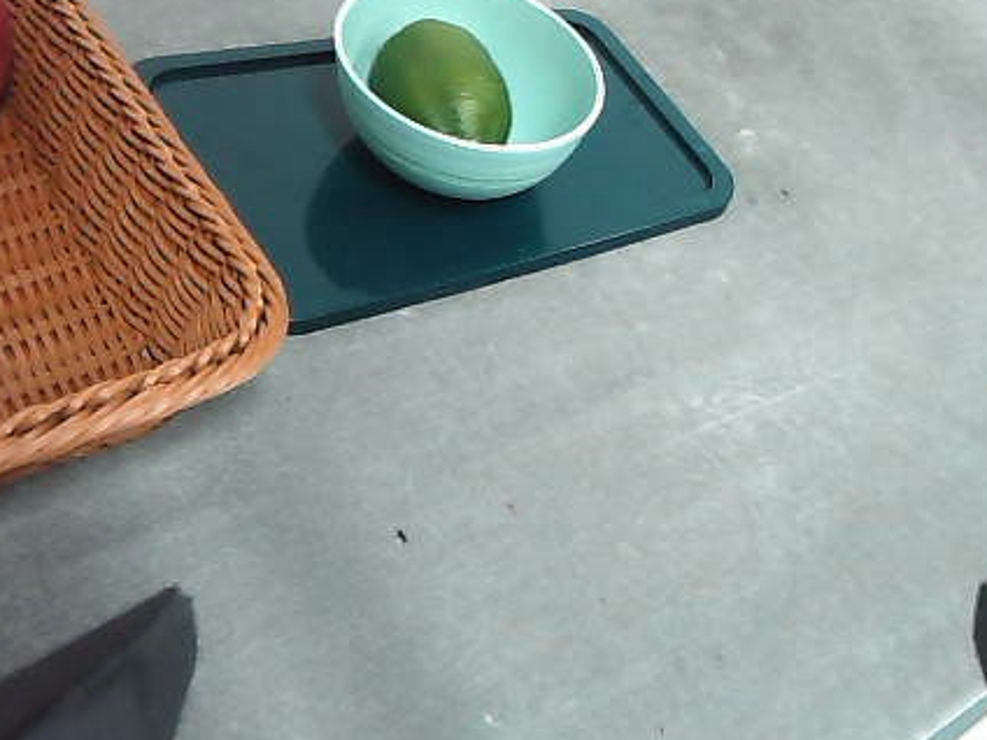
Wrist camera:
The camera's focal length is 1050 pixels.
[INFO] the green avocado at <438, 77> lateral side relative to the gripper: left
[INFO] the pale teal bowl at <555, 59> target offset from fingertips: left 17 mm, up 28 mm, forward 414 mm
[INFO] gripper tip distance to the dark tray at <643, 173>: 437 mm
[INFO] the green avocado at <438, 77> distance along gripper axis: 366 mm
[INFO] Cam view up-or-down from the gripper axis for the green avocado at <438, 77>: up
